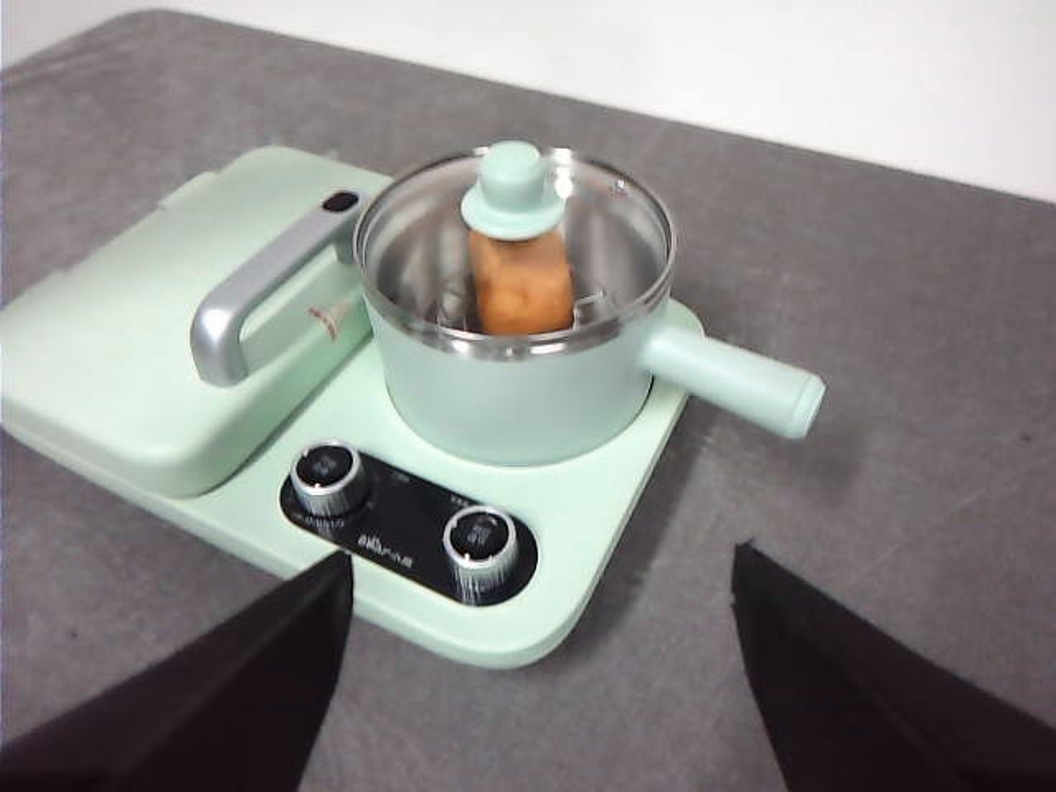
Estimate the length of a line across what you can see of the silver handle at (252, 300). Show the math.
Physical span ≈ 12.7 cm
Endpoints: (199, 371), (336, 191)
Span in the image = √((336 − 199)² + (371 − 191)²) = 226 px
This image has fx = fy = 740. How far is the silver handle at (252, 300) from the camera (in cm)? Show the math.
Distance from the camera = focal length × physical span / span in the image = 740 × 12.7 / 226 = 41.6 cm
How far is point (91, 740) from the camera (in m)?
0.071
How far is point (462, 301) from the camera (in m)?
0.424
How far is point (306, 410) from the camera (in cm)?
40.5
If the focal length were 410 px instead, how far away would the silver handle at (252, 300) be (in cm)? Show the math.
Distance from the camera = focal length × physical span / span in the image = 410 × 12.7 / 226 = 23.0 cm
